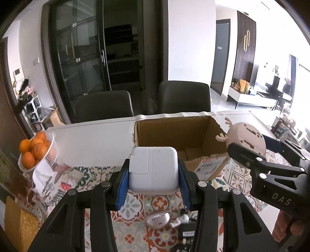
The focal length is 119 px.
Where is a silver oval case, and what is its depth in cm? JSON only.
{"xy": [157, 223], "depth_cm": 22.5}
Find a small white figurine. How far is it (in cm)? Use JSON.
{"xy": [180, 221], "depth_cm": 22.7}
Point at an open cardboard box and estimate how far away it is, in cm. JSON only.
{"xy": [180, 135], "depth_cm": 36.8}
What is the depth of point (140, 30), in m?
1.06
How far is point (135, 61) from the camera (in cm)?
268.3
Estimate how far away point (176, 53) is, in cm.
110.0
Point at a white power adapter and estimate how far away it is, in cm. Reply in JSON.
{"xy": [153, 170], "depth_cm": 9.7}
